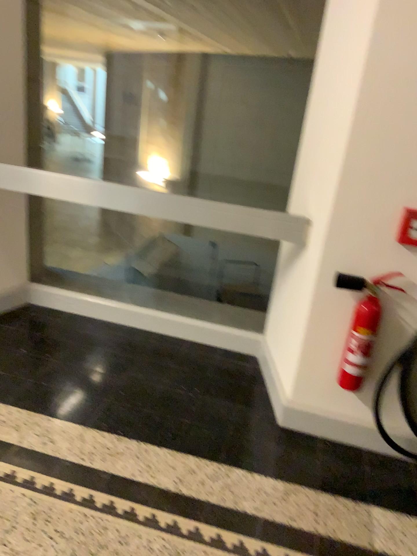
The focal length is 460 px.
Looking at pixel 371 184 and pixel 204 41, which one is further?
pixel 204 41

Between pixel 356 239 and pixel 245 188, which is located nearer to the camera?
pixel 356 239

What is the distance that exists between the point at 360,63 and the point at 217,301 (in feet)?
5.65

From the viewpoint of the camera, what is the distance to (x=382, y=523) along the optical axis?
5.69 feet

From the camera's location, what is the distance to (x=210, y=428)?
210cm

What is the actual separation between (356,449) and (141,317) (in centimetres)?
144

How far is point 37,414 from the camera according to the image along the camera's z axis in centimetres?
205

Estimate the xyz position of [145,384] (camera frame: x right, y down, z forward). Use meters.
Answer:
(-0.33, 0.55, 2.35)

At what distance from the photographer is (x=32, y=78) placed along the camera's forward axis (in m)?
2.60

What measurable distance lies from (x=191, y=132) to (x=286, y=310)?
3.50 ft

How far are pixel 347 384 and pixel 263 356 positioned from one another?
2.22 ft

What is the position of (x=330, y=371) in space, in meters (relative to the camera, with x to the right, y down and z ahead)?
(0.55, 0.43, 2.08)

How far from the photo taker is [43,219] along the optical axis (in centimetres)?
285

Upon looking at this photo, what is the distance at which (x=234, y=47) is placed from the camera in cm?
227

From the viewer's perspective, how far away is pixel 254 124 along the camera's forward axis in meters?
2.36

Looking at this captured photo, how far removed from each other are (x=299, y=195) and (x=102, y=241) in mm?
1287

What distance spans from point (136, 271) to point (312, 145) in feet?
5.32

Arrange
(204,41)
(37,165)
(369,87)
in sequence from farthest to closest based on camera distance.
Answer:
(37,165), (204,41), (369,87)

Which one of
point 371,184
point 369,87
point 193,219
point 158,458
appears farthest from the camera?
point 193,219

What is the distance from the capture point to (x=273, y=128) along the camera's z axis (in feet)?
7.68

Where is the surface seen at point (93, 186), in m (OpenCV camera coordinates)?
(-0.56, -0.43, 2.22)

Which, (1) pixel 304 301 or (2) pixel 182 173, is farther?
(2) pixel 182 173

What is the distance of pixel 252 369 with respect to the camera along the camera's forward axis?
2600mm
